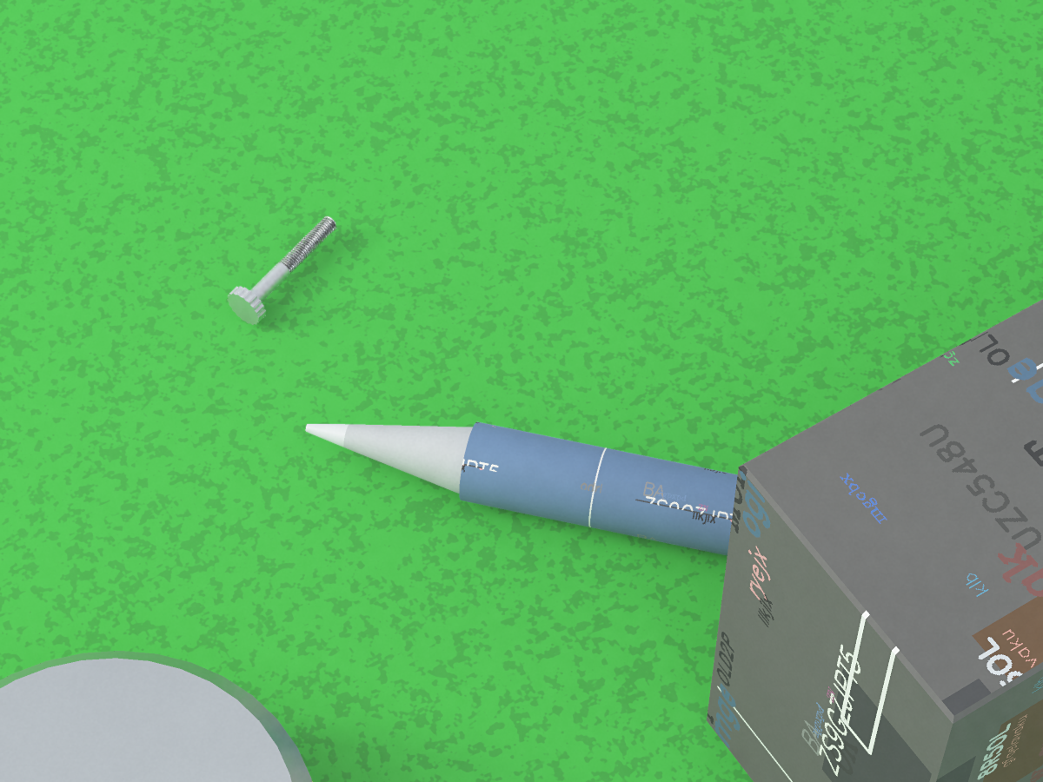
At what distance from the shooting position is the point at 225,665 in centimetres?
55.7

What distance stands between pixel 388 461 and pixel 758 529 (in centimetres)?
12.4

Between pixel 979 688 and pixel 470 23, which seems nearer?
pixel 979 688

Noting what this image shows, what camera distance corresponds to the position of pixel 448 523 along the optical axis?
1.895 feet

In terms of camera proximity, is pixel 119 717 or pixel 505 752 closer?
pixel 119 717

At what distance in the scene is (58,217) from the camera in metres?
0.628

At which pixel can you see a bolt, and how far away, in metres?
(255, 297), 0.603 metres

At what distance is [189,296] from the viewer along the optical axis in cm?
61.4

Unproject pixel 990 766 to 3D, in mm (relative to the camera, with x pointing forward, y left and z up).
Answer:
(469, -84, -68)

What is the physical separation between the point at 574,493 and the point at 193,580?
0.085m

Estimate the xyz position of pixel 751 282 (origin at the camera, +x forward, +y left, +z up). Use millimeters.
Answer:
(617, -54, 26)

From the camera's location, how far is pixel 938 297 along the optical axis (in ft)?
2.017

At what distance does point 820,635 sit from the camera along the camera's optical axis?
1.551 ft

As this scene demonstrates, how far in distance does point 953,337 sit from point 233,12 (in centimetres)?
20.3

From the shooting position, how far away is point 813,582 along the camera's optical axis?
18.29 inches

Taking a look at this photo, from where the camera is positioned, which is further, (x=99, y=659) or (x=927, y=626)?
(x=99, y=659)

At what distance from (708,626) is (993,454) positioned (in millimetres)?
109

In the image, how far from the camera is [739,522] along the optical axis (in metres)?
0.482
